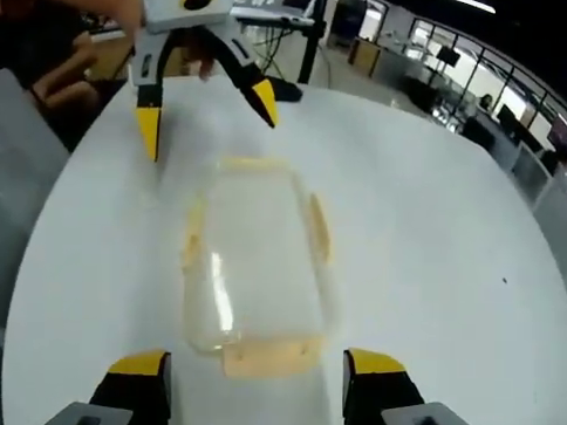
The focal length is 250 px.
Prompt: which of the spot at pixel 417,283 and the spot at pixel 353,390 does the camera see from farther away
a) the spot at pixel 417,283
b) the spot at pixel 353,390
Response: a

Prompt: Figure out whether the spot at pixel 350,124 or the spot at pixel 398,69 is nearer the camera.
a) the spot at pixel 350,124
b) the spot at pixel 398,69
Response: a

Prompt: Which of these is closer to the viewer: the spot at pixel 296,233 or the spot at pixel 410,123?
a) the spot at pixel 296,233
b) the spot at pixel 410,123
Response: a

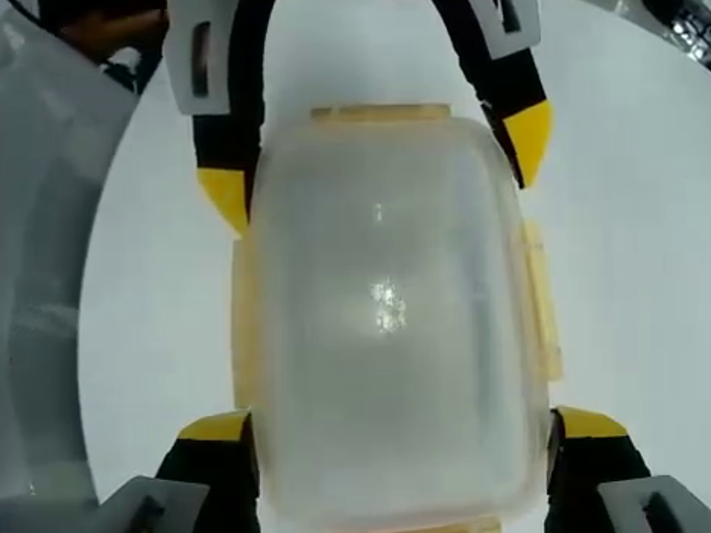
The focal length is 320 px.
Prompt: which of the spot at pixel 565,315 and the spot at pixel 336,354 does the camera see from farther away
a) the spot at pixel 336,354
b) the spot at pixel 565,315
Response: b

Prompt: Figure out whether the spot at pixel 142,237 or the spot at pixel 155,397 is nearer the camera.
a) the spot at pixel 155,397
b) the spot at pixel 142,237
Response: a

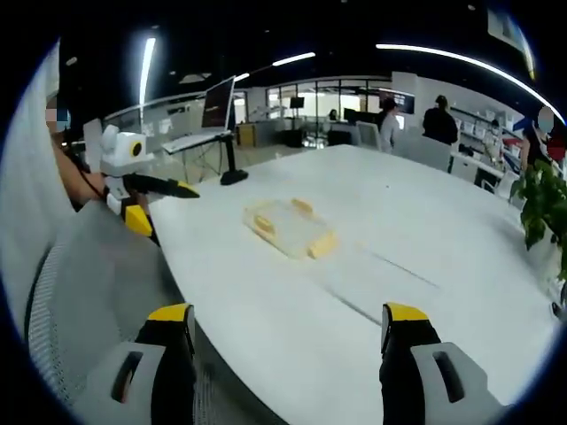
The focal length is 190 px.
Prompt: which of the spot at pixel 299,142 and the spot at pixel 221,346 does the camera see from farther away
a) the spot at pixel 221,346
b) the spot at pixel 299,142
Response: b

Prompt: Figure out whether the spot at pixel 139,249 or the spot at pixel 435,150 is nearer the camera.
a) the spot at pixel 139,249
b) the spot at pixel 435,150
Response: a

